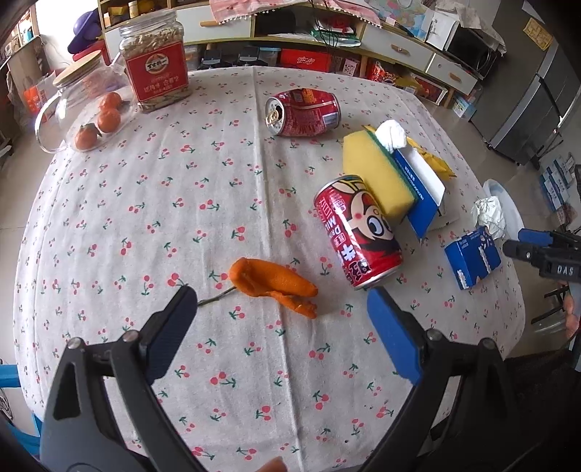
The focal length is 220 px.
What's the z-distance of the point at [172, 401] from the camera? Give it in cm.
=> 11.9 cm
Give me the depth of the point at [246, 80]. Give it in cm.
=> 30.8 cm
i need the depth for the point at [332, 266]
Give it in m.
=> 0.192 m
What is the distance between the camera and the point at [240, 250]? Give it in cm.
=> 18.5 cm
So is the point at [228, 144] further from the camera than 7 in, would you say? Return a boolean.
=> true
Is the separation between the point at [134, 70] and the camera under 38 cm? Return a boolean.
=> true
